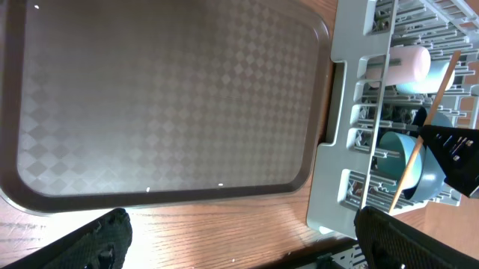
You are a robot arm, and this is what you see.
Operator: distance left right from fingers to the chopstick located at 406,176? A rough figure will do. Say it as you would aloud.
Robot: Two hundred seventy-eight millimetres right
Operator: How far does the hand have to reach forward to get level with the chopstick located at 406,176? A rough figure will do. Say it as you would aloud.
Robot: Two hundred sixty-three millimetres
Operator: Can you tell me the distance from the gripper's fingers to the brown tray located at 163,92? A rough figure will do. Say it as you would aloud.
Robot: Two hundred thirty-one millimetres
